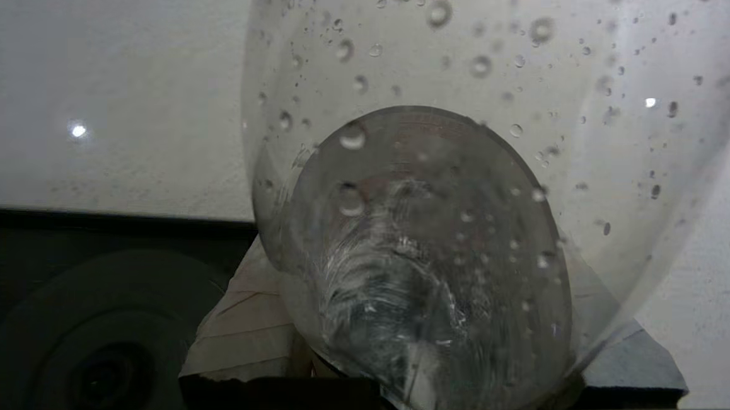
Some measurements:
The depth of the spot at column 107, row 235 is 25.7 cm.
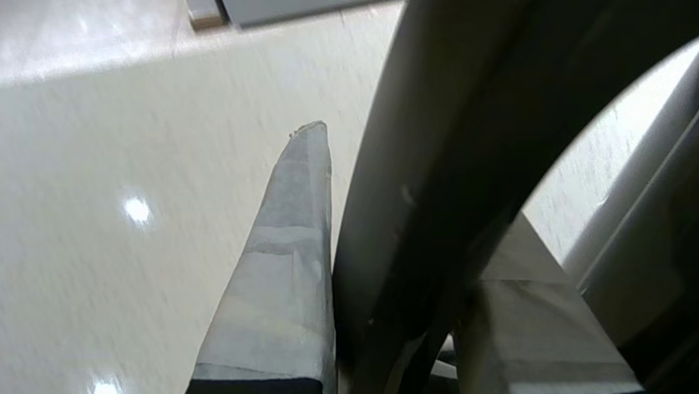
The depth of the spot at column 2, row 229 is 45.1 cm.
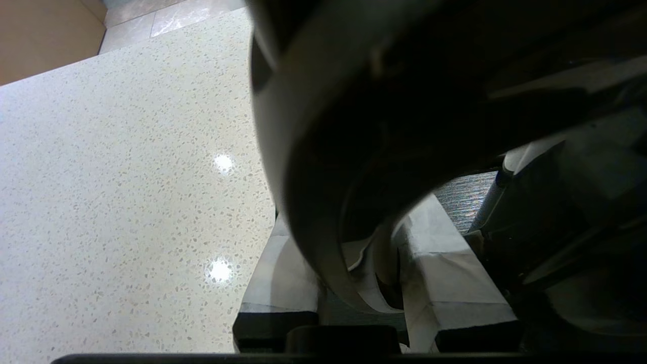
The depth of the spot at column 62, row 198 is 39.2 cm.
